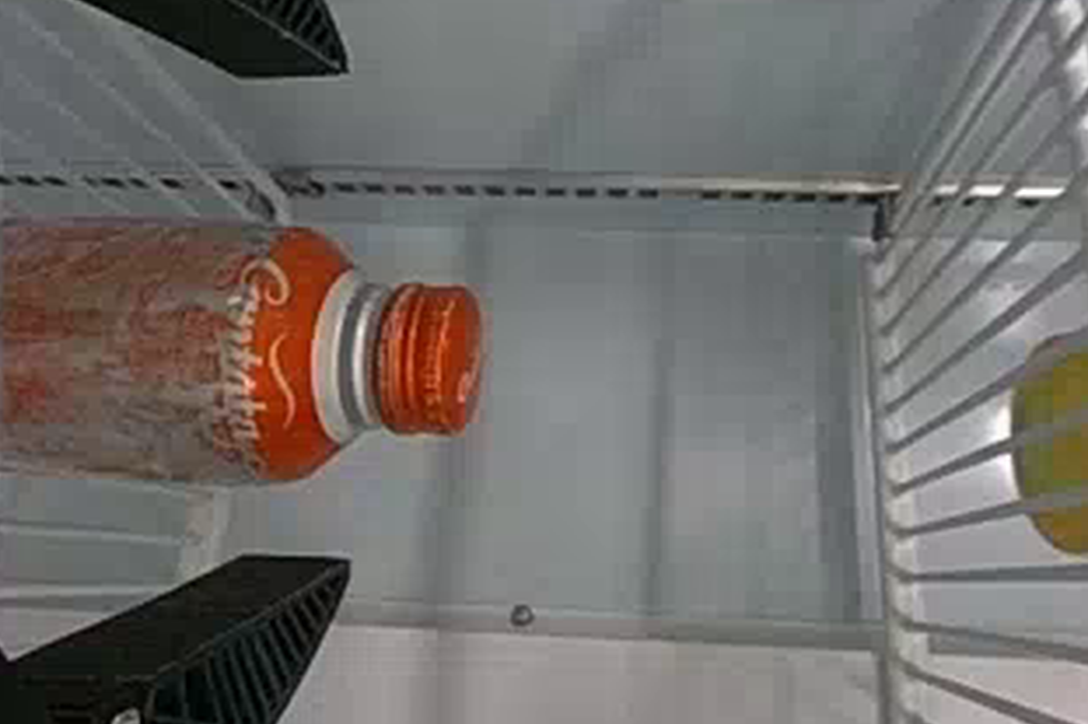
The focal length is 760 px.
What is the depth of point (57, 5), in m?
0.225
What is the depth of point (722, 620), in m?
0.321
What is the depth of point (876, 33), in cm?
24.3
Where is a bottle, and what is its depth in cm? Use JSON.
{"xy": [208, 355], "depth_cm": 16.2}
